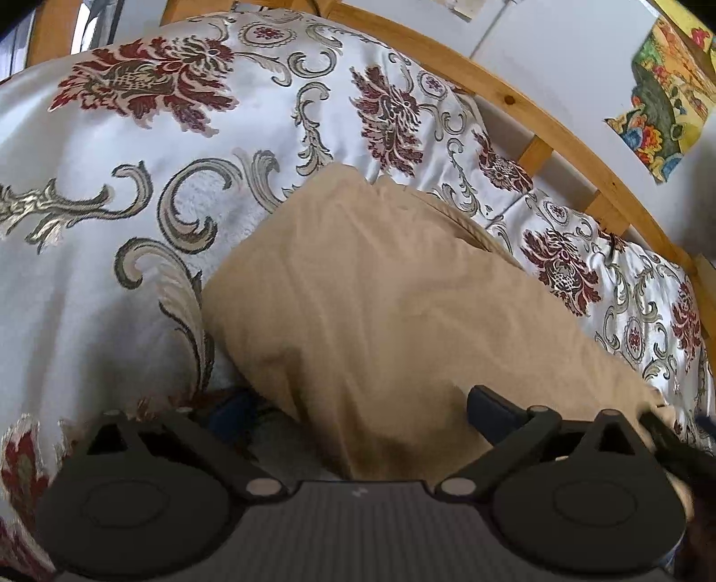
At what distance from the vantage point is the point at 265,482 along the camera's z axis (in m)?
0.061

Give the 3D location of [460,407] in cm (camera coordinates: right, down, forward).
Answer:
(4.3, 4.2, 13.7)

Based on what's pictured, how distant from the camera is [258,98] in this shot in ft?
0.758

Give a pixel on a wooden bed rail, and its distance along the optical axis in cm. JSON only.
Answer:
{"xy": [538, 117], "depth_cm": 49.7}

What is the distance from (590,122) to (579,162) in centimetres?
12.3

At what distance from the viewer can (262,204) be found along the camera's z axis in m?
0.209

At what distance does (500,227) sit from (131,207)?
0.411 m

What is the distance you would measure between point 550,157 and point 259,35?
58.2cm

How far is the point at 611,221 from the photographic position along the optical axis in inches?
22.53

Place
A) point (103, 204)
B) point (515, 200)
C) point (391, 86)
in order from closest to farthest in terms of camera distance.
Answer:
1. point (103, 204)
2. point (391, 86)
3. point (515, 200)

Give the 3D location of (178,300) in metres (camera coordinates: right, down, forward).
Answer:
(-0.088, -0.005, 0.142)

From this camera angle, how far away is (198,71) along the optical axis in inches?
7.67

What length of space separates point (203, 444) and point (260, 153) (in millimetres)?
211

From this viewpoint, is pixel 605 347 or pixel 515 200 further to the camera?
pixel 515 200

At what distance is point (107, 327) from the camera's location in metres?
0.106

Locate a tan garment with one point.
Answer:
(379,287)

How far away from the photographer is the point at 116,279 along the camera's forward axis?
11.5 cm

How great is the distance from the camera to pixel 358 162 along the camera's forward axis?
29.6 centimetres

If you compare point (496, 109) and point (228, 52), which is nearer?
point (228, 52)
